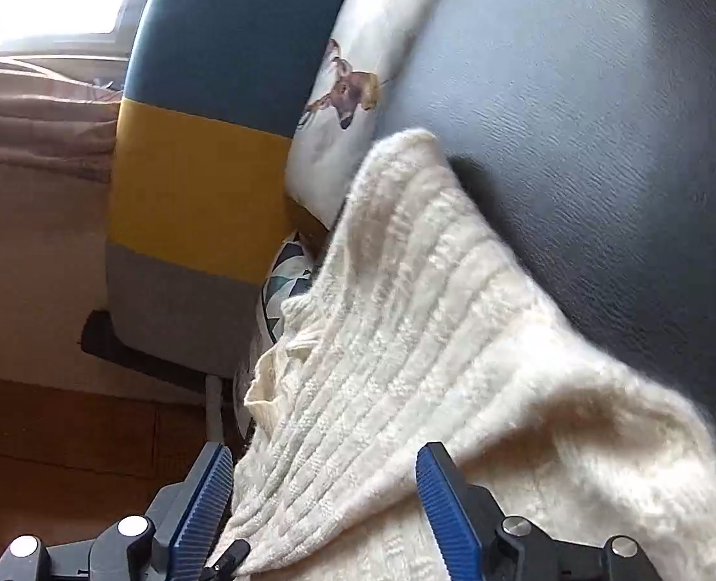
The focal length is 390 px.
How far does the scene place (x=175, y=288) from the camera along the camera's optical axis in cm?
93.1

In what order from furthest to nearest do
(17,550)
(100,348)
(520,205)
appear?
1. (100,348)
2. (520,205)
3. (17,550)

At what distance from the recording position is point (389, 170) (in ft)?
0.655

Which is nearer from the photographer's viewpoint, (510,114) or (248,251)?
(510,114)

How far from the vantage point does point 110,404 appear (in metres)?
1.391

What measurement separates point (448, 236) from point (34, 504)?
156.2 centimetres

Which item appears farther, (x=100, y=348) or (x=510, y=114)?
(x=100, y=348)

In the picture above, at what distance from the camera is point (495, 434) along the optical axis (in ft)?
0.408

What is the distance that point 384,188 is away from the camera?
0.670ft

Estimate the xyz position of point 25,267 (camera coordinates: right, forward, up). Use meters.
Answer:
(-1.104, 0.971, 0.121)

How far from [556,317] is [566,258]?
0.070 ft

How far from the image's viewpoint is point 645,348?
0.297ft

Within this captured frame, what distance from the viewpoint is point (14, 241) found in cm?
90.8

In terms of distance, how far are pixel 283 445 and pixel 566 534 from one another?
243 mm

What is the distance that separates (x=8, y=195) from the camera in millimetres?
823

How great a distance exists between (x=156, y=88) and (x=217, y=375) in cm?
83.3

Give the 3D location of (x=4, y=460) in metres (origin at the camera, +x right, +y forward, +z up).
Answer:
(-1.334, 0.921, -0.598)

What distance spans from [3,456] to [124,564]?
165.8cm

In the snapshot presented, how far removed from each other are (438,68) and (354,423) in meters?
0.226

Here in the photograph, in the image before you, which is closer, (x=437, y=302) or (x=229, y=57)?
(x=437, y=302)

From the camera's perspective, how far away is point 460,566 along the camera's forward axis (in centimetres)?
6.9

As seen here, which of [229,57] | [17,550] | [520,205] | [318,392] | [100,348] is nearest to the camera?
[17,550]

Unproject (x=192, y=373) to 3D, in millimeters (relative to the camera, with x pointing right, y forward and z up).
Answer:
(-540, 1182, -263)
